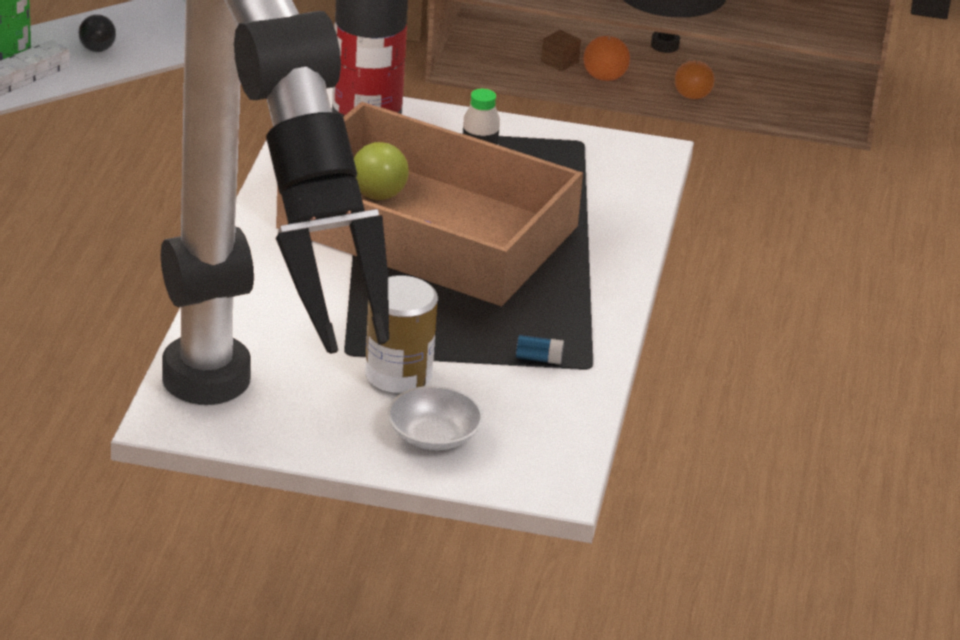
Q: which one closer to camera, the spot at (437, 568) or the can at (406, 338)?
A: can at (406, 338)
Q: Am I right that the battery at (539, 349) is closer to the camera than the spot at (315, 104), or not? (Y/N)
A: N.
Q: How far is the bowl at (435, 417) from me, looking through this camera, in metres? Number only.
A: 2.98
